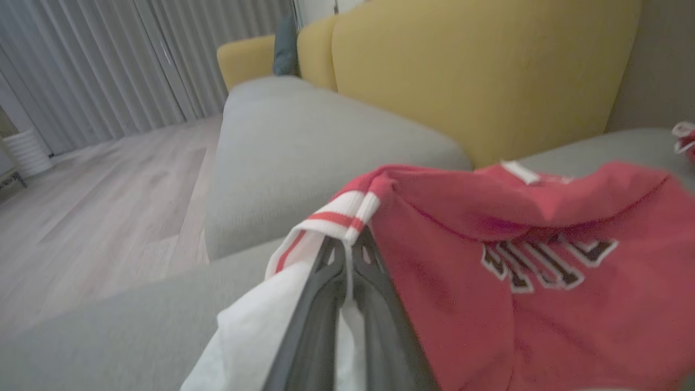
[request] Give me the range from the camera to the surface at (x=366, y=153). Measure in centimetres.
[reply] 54.0 centimetres
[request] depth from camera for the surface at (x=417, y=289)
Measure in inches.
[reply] 4.8 inches
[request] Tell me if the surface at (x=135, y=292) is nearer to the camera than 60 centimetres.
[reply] yes
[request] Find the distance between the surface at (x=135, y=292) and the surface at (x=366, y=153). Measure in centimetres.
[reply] 42.6 centimetres
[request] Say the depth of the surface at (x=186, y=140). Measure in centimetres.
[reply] 233.9 centimetres
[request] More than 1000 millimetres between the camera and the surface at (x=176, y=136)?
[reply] yes
